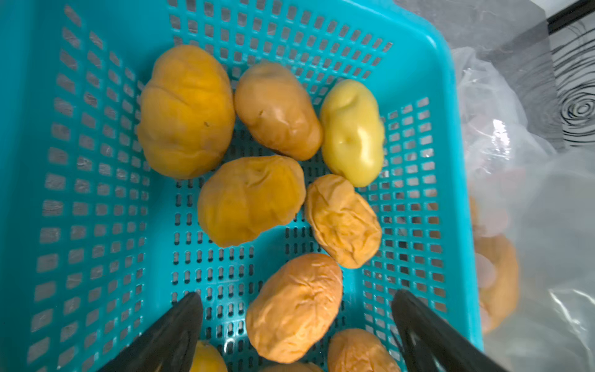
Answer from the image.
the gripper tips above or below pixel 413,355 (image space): Above
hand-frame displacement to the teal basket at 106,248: Left by 11 centimetres, up by 0 centimetres, forward by 3 centimetres
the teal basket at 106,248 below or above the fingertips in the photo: Above
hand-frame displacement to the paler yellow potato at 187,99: Left by 7 centimetres, up by 7 centimetres, forward by 8 centimetres
